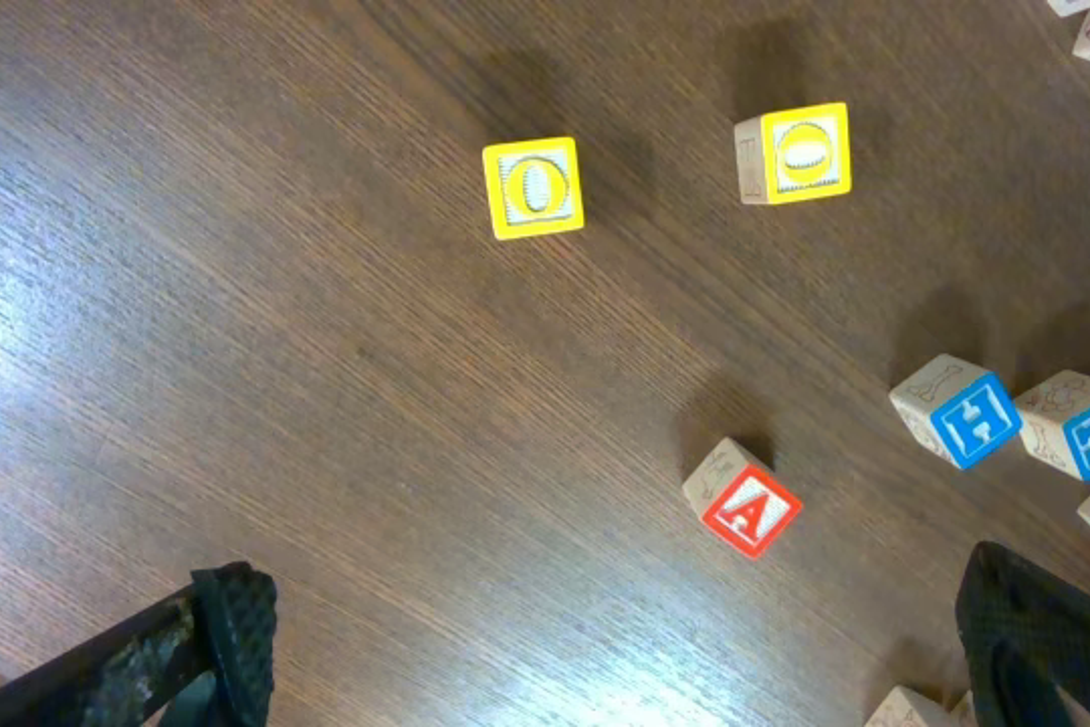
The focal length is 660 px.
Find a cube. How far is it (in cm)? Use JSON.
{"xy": [951, 402], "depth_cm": 25.0}
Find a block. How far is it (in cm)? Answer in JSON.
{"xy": [790, 142], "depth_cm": 22.0}
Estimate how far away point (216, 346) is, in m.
0.25
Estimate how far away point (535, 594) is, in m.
0.29
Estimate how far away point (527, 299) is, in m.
0.26
